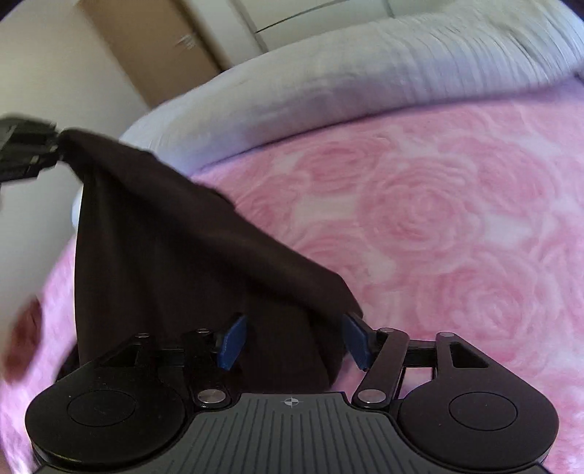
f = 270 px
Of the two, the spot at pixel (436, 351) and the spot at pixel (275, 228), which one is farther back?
the spot at pixel (275, 228)
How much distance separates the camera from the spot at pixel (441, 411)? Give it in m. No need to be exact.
around 0.05 m
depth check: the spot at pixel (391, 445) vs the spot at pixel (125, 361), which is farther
the spot at pixel (125, 361)
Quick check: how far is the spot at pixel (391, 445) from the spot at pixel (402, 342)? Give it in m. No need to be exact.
around 0.05 m
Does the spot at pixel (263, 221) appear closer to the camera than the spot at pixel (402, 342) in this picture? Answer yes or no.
no
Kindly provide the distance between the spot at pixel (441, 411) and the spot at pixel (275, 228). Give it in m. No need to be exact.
around 0.33 m
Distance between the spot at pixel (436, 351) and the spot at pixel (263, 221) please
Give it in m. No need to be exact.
around 0.33 m
